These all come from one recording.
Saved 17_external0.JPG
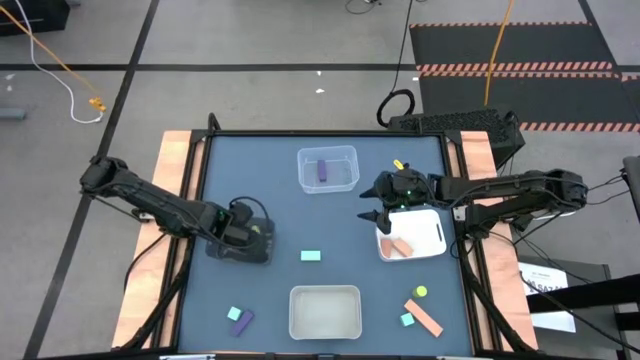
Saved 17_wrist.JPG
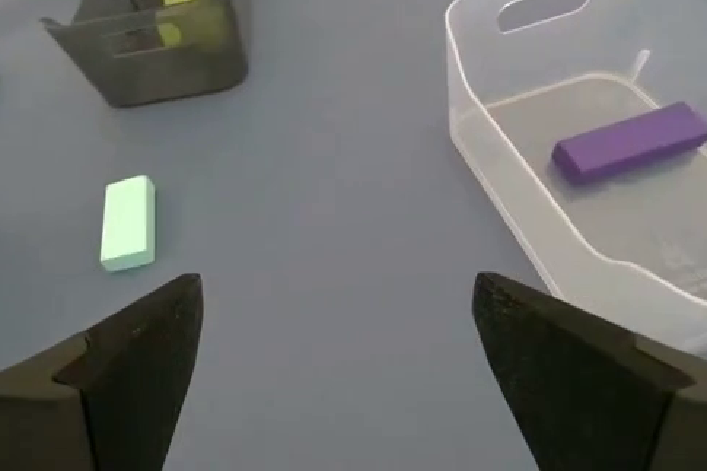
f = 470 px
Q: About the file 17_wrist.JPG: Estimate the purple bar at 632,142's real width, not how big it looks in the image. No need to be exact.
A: 1 in
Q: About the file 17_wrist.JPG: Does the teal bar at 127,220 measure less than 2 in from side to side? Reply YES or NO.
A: YES
